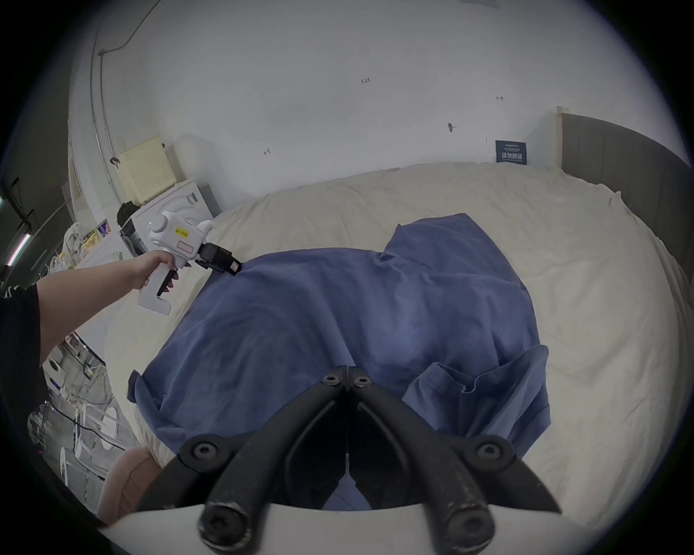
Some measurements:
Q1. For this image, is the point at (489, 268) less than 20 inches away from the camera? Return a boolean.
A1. True

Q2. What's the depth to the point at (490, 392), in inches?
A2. 5

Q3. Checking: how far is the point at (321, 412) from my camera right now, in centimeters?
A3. 7

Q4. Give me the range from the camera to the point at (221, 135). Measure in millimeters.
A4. 943

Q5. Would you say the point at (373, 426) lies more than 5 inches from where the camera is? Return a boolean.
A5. False

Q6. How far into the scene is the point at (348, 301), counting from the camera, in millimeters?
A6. 252

